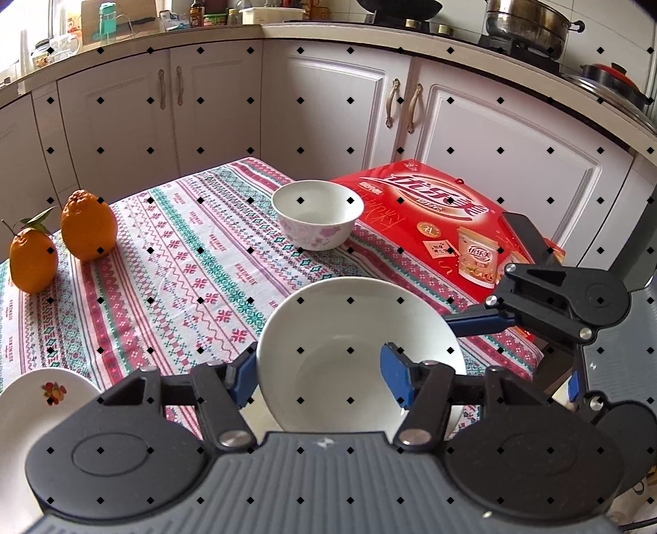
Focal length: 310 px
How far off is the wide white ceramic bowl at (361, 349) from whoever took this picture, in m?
0.175 m
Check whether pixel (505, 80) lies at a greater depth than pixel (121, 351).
yes
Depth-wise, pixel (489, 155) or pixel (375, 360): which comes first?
pixel (375, 360)
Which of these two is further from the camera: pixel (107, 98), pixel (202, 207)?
pixel (107, 98)
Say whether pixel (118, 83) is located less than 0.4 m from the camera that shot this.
no
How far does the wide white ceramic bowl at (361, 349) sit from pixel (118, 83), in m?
1.007 m
